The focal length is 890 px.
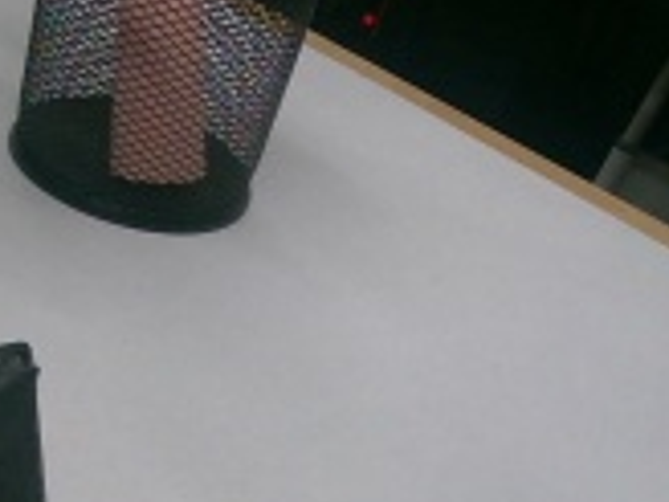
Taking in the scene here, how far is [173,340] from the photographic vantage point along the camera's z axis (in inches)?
9.25

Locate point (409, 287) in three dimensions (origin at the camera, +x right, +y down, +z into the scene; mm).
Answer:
(26, 13, 307)

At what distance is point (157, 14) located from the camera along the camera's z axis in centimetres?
24.8

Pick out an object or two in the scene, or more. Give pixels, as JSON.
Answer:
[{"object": "mesh", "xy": [157, 38]}]

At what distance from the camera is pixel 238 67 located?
265 millimetres

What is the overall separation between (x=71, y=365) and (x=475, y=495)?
0.11 m

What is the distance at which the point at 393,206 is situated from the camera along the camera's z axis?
0.36 metres

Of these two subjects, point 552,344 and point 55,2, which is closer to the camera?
point 55,2

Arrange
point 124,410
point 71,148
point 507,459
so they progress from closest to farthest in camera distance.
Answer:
point 124,410 < point 507,459 < point 71,148

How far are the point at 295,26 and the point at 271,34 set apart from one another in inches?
0.40

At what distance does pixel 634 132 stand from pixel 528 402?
1.49 m

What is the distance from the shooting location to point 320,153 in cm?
38.5

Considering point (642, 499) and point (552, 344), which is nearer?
point (642, 499)

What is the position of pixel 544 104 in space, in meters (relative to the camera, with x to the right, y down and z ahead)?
(0.404, -0.280, 1.764)

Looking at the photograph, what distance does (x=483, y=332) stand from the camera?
29.9 cm

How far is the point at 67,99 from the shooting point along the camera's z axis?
265mm

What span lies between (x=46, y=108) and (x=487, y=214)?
0.646ft

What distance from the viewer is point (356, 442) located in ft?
0.74
